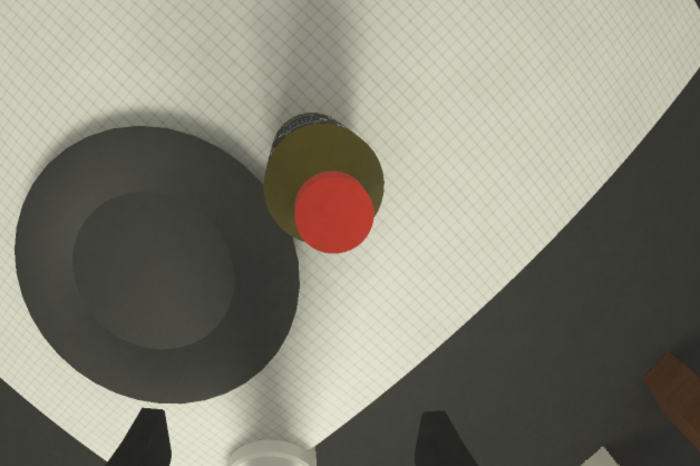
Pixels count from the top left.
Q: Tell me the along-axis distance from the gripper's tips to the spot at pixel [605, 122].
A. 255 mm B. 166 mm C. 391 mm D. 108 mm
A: A. 255 mm
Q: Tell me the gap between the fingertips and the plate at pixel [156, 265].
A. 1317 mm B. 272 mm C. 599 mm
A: B. 272 mm
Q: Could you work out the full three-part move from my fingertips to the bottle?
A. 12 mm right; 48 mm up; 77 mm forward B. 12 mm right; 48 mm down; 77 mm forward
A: A. 12 mm right; 48 mm up; 77 mm forward
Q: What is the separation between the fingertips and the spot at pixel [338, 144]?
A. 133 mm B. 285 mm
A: A. 133 mm
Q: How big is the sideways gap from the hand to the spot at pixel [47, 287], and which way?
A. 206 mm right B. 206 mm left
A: B. 206 mm left
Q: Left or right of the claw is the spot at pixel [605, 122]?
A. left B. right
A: B. right
